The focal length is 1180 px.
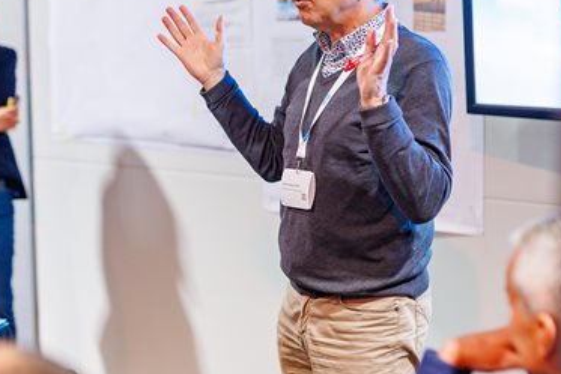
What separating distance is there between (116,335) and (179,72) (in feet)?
3.24

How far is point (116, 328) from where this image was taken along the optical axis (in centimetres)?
406

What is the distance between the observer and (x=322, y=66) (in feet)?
8.16

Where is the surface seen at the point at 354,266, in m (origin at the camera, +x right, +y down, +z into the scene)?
(0.15, 0.16, 2.42)

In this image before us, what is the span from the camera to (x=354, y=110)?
2.35 meters

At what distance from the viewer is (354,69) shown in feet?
7.88

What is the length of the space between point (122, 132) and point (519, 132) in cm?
145

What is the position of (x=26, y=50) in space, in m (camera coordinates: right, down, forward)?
(-0.89, -0.48, 4.10)

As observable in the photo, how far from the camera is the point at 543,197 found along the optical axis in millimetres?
2948

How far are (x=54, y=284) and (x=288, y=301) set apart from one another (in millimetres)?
1836

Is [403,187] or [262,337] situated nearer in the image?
[403,187]

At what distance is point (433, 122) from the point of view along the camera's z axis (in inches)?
92.4

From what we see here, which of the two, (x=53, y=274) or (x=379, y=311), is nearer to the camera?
(x=379, y=311)

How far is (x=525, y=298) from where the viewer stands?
1180 mm

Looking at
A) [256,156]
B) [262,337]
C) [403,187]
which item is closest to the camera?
[403,187]

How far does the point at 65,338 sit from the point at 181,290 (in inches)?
24.8

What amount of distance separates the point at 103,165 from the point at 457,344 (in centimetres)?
278

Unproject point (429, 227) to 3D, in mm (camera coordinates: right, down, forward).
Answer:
(318, 87, 2529)

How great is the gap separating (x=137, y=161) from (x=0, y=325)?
1586 mm

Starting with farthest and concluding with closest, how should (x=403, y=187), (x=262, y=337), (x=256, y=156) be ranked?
(x=262, y=337), (x=256, y=156), (x=403, y=187)

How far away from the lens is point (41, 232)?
4.22 m

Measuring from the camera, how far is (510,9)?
257 centimetres

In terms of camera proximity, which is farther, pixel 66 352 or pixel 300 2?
pixel 66 352
